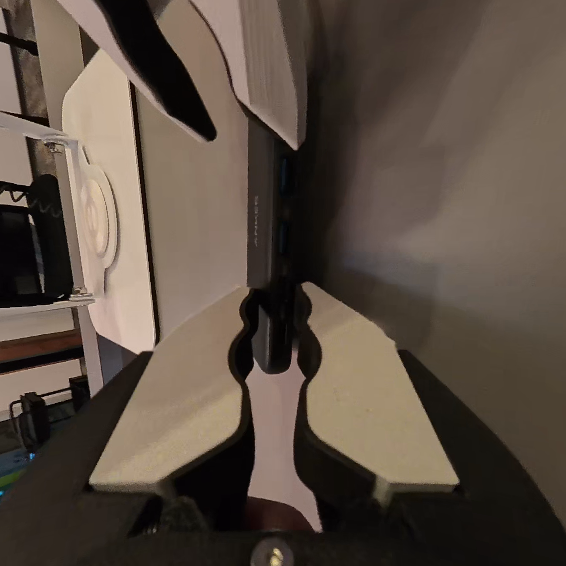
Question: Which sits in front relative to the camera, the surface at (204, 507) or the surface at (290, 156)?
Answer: the surface at (204, 507)

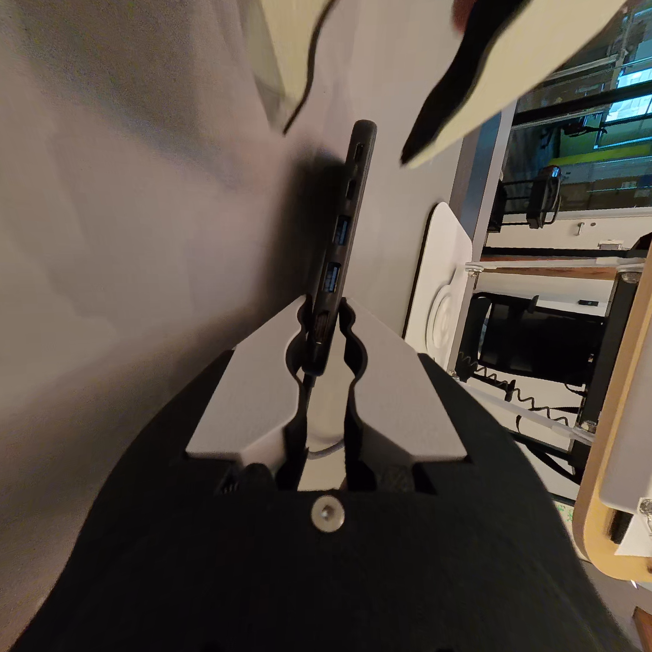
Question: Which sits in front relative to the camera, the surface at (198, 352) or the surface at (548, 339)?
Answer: the surface at (198, 352)

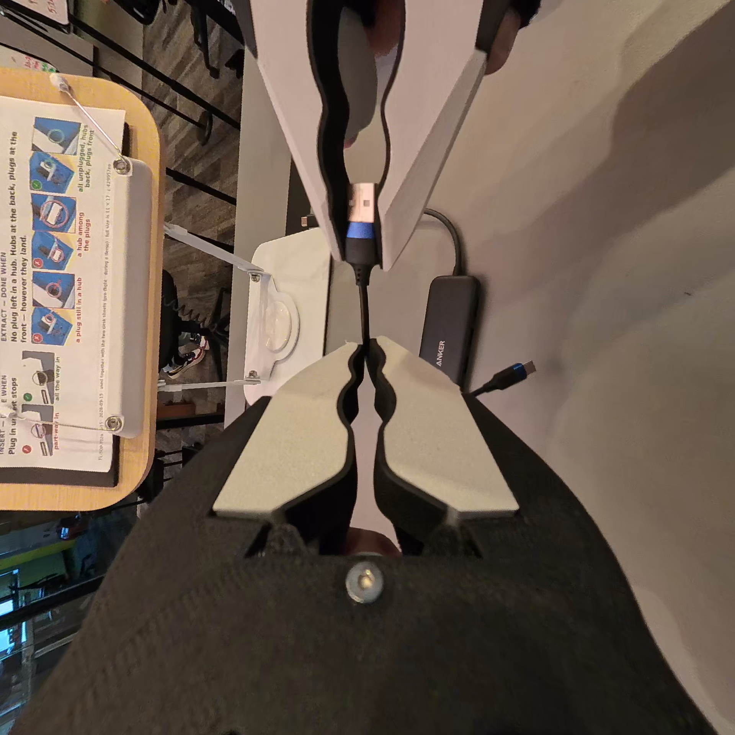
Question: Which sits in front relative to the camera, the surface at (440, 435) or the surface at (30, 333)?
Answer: the surface at (440, 435)

